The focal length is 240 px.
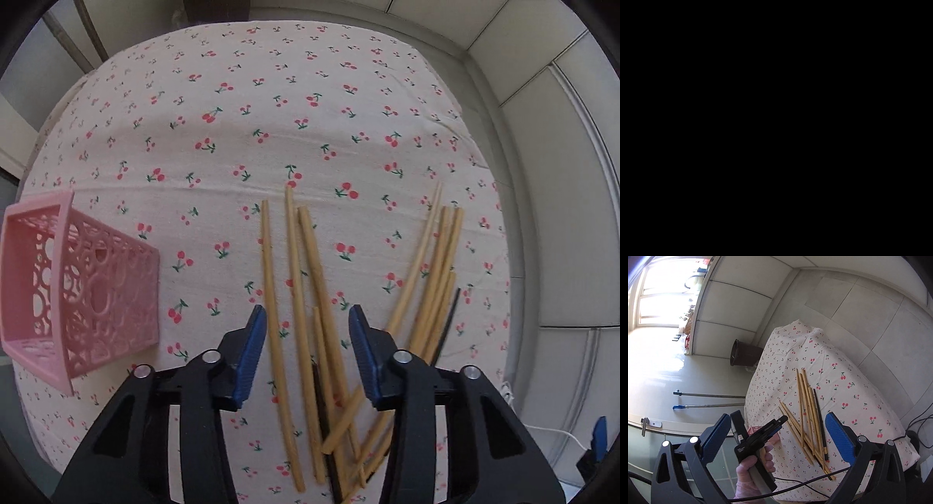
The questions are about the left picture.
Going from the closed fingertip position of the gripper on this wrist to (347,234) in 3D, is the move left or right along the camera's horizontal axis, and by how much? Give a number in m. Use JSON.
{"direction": "right", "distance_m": 0.027}

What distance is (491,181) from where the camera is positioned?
208 mm

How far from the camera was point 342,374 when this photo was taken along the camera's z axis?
0.149 meters

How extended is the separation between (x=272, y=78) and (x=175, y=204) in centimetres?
14.0

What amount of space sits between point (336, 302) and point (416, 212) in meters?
0.098

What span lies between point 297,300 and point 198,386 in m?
0.098

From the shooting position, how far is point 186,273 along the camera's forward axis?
5.81 inches

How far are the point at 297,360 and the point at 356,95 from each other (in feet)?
0.742

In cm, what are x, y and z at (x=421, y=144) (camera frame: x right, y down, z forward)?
(10.2, -9.8, 18.5)

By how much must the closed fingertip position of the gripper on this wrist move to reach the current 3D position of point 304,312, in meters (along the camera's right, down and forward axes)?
(-0.003, 0.004, 0.023)

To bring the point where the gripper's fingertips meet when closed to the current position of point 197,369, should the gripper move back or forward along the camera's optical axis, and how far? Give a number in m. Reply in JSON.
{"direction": "back", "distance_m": 0.062}

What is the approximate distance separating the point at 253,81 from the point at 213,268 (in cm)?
16.5

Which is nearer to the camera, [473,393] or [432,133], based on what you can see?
[473,393]

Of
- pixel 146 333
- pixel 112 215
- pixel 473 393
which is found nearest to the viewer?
pixel 473 393

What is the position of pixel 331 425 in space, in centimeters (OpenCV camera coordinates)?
(1.6, 12.5, 14.1)

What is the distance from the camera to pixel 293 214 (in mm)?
164

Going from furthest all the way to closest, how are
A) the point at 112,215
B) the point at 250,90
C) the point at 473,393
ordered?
the point at 250,90, the point at 112,215, the point at 473,393

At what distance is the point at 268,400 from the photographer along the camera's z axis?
141 millimetres

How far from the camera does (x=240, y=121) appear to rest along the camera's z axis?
0.162 metres

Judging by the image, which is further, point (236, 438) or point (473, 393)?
point (236, 438)

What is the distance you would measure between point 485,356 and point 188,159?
316mm

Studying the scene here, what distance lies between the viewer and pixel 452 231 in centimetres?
17.9

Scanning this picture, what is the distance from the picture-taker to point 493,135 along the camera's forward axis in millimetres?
591

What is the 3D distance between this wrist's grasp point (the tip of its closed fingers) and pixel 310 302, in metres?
0.026

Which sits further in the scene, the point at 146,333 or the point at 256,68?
the point at 256,68

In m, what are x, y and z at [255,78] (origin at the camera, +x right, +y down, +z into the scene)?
(-0.050, -0.158, 0.171)

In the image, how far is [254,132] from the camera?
163 millimetres
